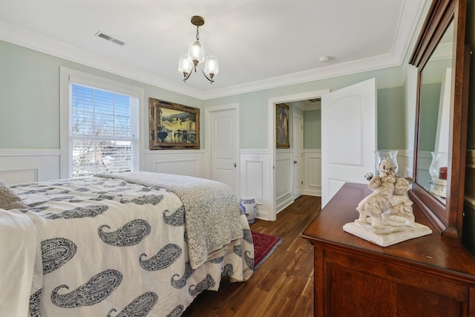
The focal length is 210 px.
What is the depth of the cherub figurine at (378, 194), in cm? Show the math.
Opposite edges: (388, 158), (369, 223)
True size: about 25.9 cm
Size in the image = sqrt((388 - 369)^2 + (223 - 158)^2) = 68 px
Depth = focal length * true size / size in the image = 210 * 25.9 / 68 = 80.0 cm
